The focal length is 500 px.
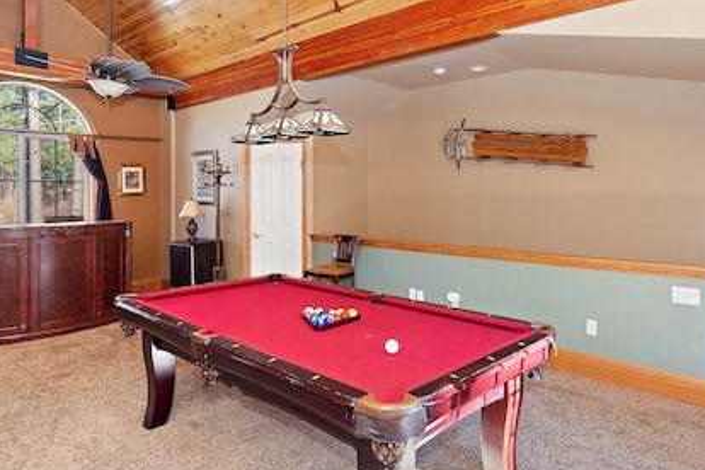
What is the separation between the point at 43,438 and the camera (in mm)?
3066

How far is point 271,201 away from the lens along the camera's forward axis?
581 cm

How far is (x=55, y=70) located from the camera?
5.77m

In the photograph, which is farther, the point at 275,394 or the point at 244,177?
the point at 244,177

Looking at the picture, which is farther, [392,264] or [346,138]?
[346,138]

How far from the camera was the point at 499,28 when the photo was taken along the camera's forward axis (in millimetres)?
3343

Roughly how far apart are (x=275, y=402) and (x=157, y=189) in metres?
5.73

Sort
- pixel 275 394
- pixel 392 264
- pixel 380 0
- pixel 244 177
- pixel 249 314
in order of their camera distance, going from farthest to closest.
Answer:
1. pixel 244 177
2. pixel 392 264
3. pixel 380 0
4. pixel 249 314
5. pixel 275 394

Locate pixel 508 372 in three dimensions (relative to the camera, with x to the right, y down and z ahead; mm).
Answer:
(621, 537, 2027)

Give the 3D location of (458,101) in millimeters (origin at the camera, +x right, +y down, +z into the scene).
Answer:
(1205, -1514, 5550)

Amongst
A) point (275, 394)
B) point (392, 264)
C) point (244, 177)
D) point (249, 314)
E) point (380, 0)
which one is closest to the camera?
point (275, 394)

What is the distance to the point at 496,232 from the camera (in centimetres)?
537

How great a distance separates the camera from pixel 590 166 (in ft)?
15.4

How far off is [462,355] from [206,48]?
5.09 metres

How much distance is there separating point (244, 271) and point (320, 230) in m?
1.11

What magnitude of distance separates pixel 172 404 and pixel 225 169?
3.43 metres

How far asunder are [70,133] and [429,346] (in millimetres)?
5825

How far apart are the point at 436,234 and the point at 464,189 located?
0.63 meters

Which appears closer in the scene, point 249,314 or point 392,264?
point 249,314

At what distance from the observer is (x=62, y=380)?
13.0 ft

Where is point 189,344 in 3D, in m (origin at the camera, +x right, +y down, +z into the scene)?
(-0.75, 0.50, 2.41)

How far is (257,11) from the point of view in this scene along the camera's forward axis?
484 cm

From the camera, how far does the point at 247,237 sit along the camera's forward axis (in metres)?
6.01
